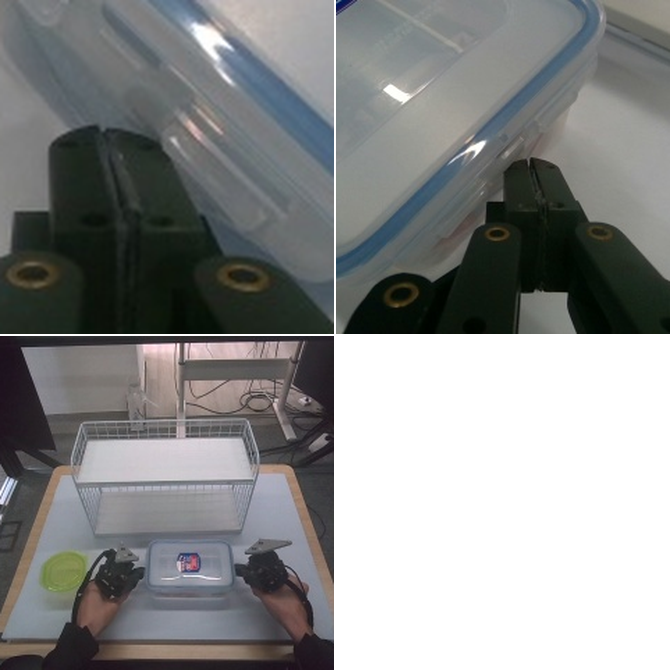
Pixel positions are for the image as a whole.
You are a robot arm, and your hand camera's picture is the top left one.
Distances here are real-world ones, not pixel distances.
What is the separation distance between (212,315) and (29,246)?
0.100 ft

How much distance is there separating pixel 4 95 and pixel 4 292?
0.287 feet

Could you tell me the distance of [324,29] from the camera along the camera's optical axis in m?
0.176

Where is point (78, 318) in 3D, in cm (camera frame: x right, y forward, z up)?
(-1.0, 7.0, -1.7)

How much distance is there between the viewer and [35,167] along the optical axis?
0.475 ft

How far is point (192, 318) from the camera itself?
7.8 cm

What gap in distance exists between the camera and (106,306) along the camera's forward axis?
0.282 ft

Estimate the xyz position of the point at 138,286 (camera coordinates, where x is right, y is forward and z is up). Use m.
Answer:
(-0.004, 0.086, -0.017)

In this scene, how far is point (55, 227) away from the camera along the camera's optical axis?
0.284ft

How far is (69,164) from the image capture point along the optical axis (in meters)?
0.106

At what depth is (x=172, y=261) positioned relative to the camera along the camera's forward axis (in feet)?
0.285

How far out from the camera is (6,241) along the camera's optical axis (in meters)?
0.135

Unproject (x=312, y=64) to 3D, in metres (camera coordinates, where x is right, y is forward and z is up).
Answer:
(0.036, 0.170, 0.026)

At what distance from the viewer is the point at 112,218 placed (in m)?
0.089
